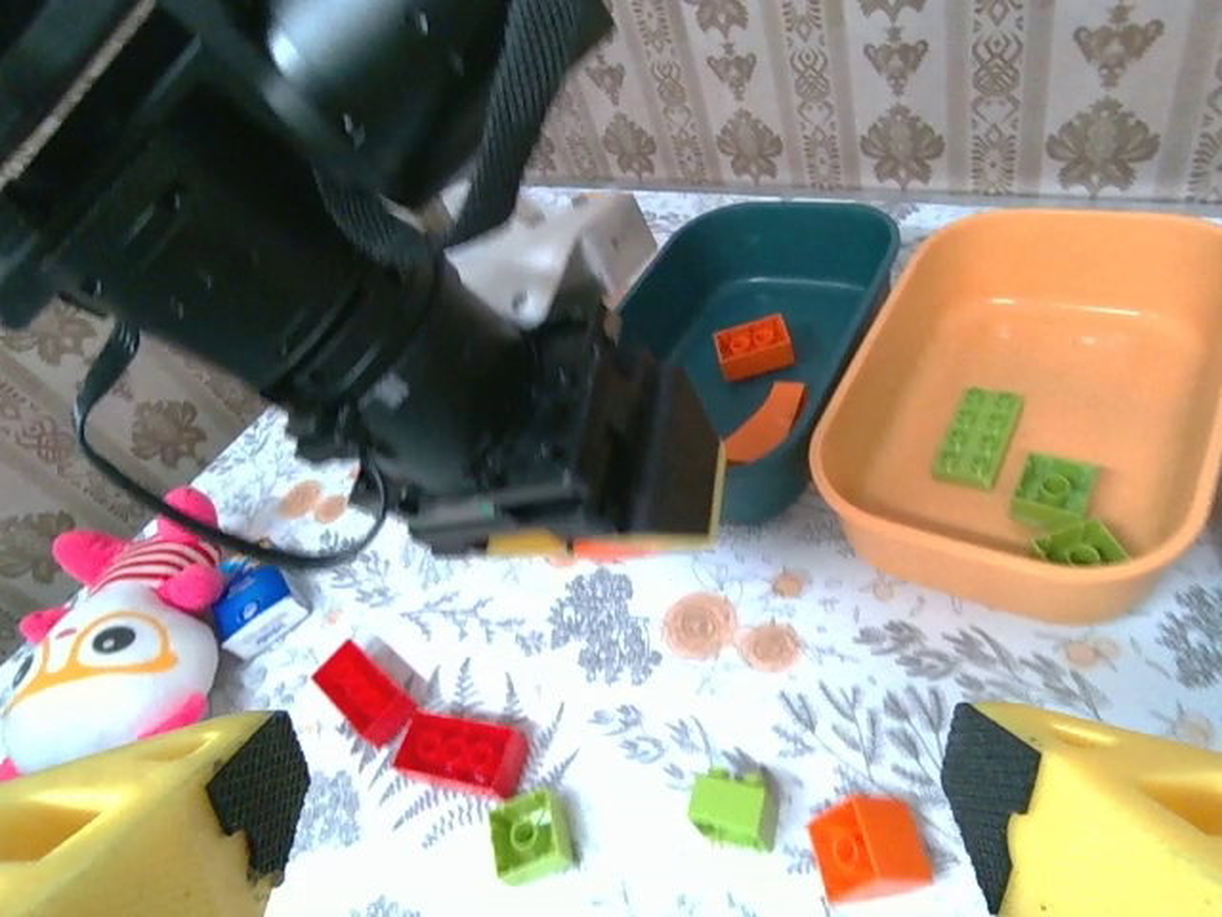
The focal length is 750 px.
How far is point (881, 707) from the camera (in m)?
0.346
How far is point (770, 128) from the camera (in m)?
0.659
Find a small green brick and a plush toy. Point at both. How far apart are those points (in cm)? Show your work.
Small green brick: pixel (969, 459), depth ≈ 40.2 cm
Plush toy: pixel (121, 669), depth ≈ 42.7 cm
Gap across the image ≈ 49.3 cm
Depth gap = 42.7 − 40.2 = 2.5 cm
Straight-line distance = √(gap across the image² + depth gap²) = √(49.3² + 2.5²) = 49.4 cm
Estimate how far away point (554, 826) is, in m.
0.338
